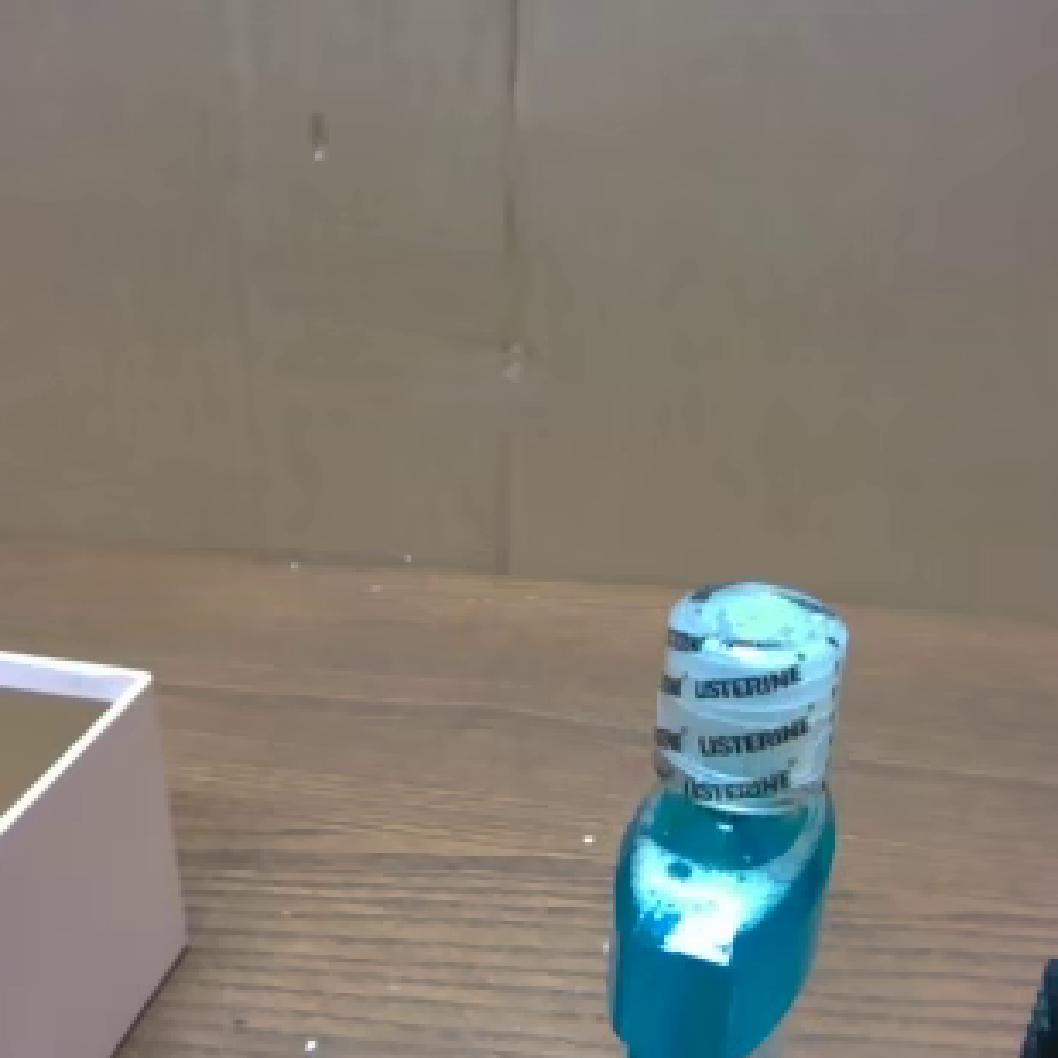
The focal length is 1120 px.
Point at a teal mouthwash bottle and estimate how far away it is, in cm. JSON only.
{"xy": [734, 826], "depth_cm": 19.3}
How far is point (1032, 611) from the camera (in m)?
0.59
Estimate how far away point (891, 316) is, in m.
0.54
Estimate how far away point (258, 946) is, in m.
0.37
